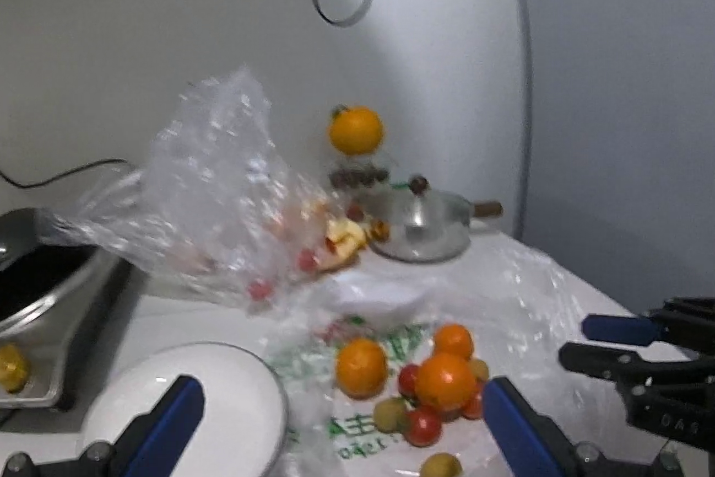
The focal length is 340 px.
Suppose the arm on whichever side of the frame is closer handles the white plate at pixel 233,448. Is that the right-side arm?
=> No.
Moving the printed plastic bag at pixel 215,213 which way, left or right, would make it more off-centre in the picture?
=> Left.
To slide the printed plastic bag at pixel 215,213 toward the centre of the photo, which side of it should I push, right or left?
=> Left.
